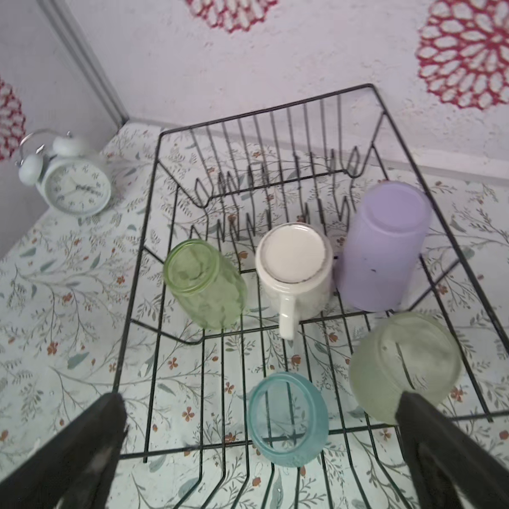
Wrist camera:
To bring the lilac tumbler at pixel (391, 223) to the horizontal middle of the image, push it to the left.
To reach the lilac tumbler at pixel (391, 223), the white mug at pixel (295, 253) would have to move horizontally in the image, toward the right.
